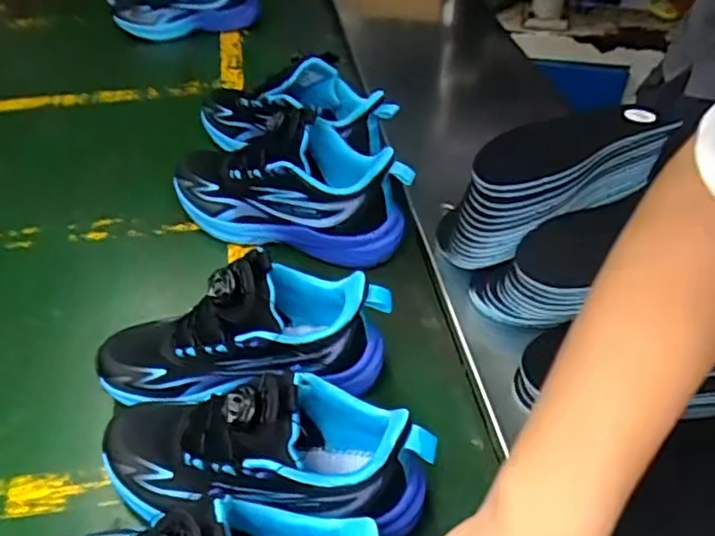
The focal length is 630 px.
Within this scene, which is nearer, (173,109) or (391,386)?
(391,386)

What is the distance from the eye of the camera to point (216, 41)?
1.108m

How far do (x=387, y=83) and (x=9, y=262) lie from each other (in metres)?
1.165

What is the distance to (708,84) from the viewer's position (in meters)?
0.892

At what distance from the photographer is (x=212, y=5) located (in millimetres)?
1087

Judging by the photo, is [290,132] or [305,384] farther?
[290,132]

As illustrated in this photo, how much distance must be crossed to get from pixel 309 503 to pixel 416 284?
26.7 cm

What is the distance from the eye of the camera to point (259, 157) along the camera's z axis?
611 mm

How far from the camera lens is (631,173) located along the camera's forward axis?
60.5 cm

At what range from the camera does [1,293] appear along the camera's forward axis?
61.4cm

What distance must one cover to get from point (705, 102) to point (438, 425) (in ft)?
2.188

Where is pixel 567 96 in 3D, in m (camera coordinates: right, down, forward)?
(0.450, -0.368, 1.391)

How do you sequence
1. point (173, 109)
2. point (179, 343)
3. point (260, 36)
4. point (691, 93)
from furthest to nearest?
point (260, 36) > point (691, 93) > point (173, 109) > point (179, 343)

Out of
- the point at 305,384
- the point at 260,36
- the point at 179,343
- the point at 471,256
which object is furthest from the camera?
the point at 260,36

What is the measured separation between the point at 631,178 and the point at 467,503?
34.3 centimetres

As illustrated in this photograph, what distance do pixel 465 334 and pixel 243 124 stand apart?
36.5 cm

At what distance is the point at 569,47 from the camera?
1.341 m

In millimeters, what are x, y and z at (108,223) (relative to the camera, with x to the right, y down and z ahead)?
(-278, -50, 690)

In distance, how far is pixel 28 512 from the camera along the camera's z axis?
45.1 cm

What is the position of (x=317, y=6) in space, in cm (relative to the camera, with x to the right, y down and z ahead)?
(-7.2, -47.4, 114.6)

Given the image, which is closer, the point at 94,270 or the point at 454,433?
the point at 454,433

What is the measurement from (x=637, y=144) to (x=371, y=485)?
0.403m

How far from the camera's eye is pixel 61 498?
0.459 metres
